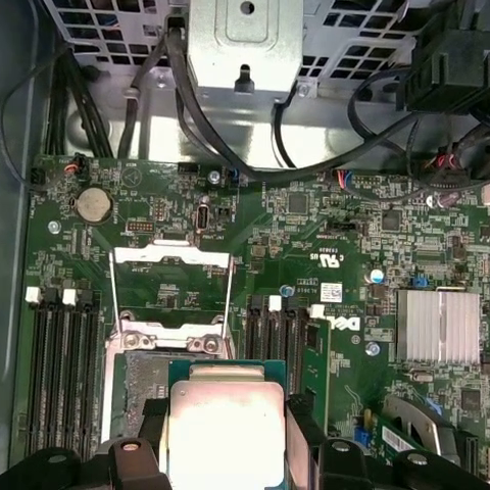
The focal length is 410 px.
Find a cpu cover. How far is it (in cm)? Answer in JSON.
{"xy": [156, 253], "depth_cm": 24.1}
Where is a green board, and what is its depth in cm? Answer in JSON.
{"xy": [155, 189], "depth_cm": 24.6}
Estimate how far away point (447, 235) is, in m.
0.248
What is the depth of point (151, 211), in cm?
24.5
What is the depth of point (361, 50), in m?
0.228
